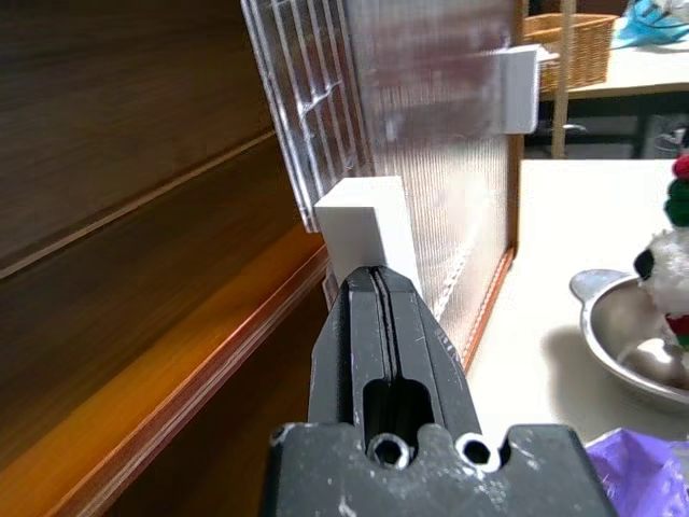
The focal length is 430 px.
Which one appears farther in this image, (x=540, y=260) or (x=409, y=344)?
(x=540, y=260)

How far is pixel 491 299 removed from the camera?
336mm

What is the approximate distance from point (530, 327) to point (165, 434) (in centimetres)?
26.4

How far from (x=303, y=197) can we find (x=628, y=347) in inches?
10.93

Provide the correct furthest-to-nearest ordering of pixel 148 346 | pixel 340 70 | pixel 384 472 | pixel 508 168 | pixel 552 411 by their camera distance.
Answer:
pixel 508 168 > pixel 552 411 > pixel 148 346 > pixel 340 70 > pixel 384 472

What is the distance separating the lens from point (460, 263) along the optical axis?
25.5cm

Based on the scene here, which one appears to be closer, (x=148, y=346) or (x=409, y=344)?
(x=409, y=344)

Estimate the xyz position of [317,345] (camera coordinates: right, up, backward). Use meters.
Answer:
(-0.005, -0.015, -0.076)

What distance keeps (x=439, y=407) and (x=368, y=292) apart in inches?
1.20

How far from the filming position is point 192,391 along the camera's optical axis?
16.8 centimetres

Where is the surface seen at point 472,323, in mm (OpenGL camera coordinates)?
(90, -45, -300)

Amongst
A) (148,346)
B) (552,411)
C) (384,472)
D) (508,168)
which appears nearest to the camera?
(384,472)

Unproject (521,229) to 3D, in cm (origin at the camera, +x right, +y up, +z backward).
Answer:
(18.9, 3.3, -45.3)

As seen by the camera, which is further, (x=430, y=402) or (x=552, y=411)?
(x=552, y=411)

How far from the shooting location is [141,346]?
0.191 m

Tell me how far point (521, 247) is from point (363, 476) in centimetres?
40.8

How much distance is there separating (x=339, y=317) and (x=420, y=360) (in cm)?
1.8

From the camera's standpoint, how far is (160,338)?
192mm

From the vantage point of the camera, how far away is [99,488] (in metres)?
0.138

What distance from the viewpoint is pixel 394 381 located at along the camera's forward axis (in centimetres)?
7.0

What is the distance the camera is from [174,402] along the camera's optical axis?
16.2 centimetres

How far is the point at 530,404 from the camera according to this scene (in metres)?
0.266
